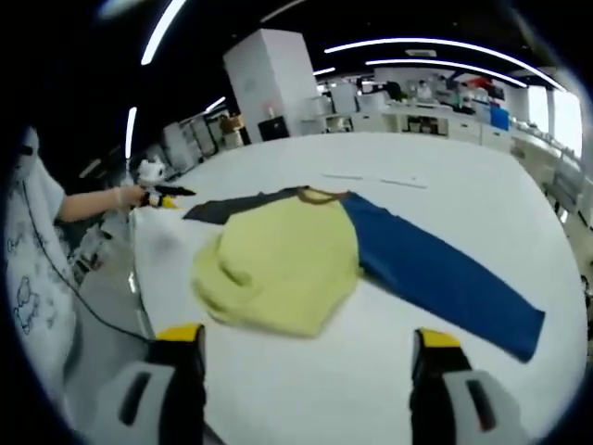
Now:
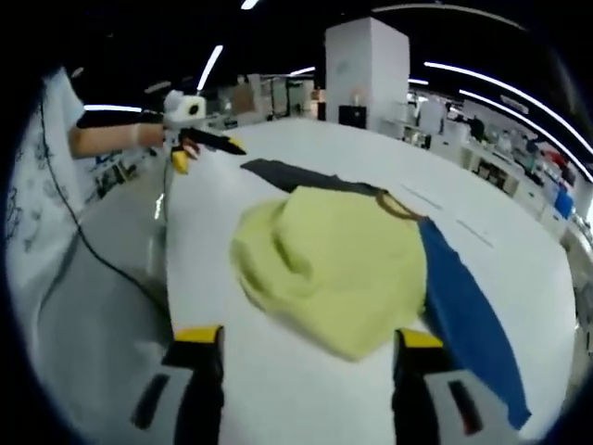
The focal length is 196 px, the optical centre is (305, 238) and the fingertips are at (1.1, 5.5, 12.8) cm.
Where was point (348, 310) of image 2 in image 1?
[290, 297]
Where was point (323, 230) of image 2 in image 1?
[257, 243]
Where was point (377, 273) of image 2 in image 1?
[310, 258]
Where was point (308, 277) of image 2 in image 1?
[250, 285]
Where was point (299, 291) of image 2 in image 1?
[245, 298]
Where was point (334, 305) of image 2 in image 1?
[277, 297]
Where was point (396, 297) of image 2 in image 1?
[333, 270]
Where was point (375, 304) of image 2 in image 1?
[314, 283]
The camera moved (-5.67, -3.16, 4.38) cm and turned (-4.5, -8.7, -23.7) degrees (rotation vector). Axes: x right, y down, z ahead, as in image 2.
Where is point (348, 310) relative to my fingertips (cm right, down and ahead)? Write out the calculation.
Match in image 1: (290, 297)
Lens distortion: too large to triangulate
Depth ≈ 20.5 cm
Right of the camera ≈ 4.8 cm
Down from the camera ≈ 8.0 cm
From the fingertips = (right, down, depth) - fingertips = (4.8, 8.0, 20.5) - (1.1, 5.5, 12.8) = (3.7, 2.5, 7.7) cm
Between the fingers? no
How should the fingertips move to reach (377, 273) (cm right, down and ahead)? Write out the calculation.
Match in image 1: (310, 258)
Lens distortion: too large to triangulate
Depth ≈ 25.4 cm
Right of the camera ≈ 9.9 cm
Down from the camera ≈ 4.9 cm
From the fingertips = (right, down, depth) - fingertips = (9.9, 4.9, 25.4) - (1.1, 5.5, 12.8) = (8.8, -0.6, 12.6) cm
Between the fingers? no
